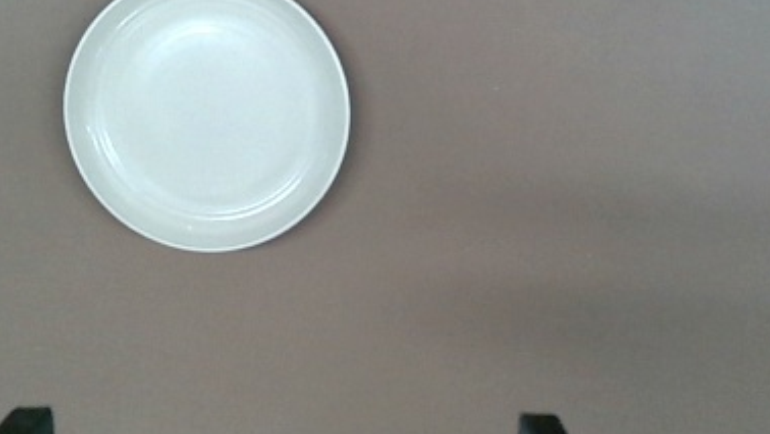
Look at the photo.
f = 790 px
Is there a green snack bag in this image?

no

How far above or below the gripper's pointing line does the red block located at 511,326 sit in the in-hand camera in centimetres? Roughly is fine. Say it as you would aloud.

no red block visible

fingertips to the beige plate located at 206,111 under 20 centimetres?

no

